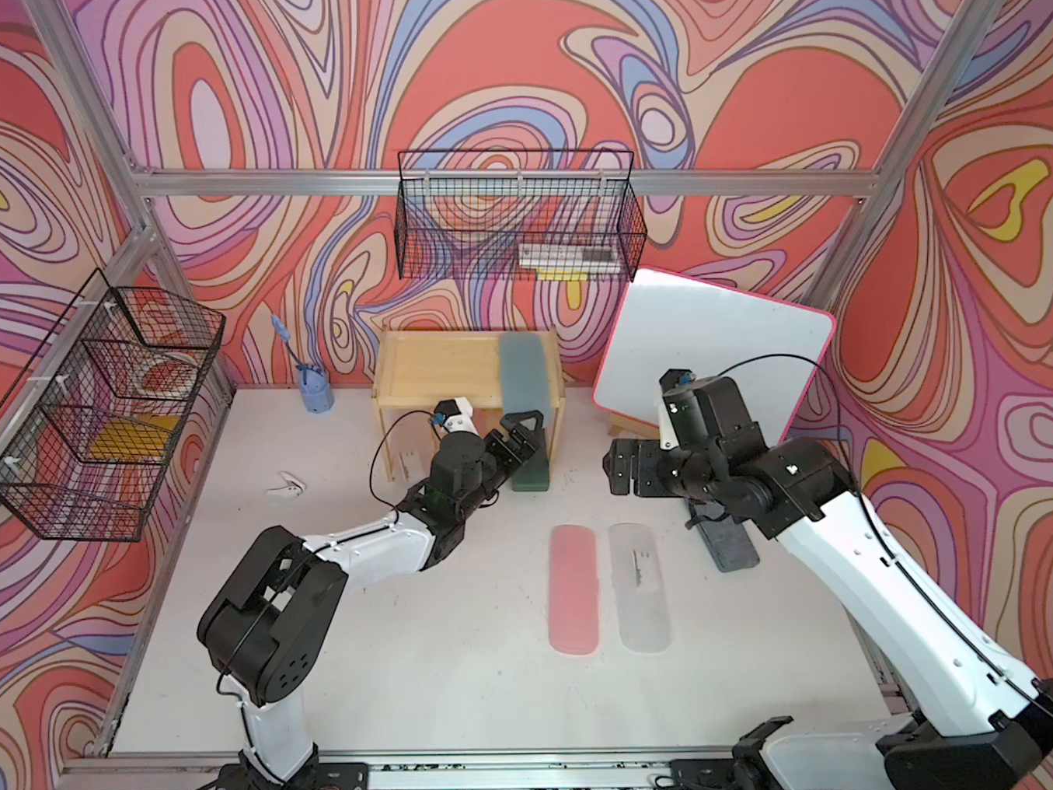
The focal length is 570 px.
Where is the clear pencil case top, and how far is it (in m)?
(641, 599), 0.924 m
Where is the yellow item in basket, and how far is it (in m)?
(136, 440), 0.732 m
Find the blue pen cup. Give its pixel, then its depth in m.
(316, 383), 1.130 m
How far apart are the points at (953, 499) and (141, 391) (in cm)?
116.4
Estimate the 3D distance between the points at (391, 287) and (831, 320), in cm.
76.8
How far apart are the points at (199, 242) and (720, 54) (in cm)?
88.0
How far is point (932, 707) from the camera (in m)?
0.424
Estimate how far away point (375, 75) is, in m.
0.825
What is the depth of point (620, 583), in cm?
93.9
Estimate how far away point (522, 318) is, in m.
1.146
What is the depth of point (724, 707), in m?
0.835
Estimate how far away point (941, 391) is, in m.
0.807
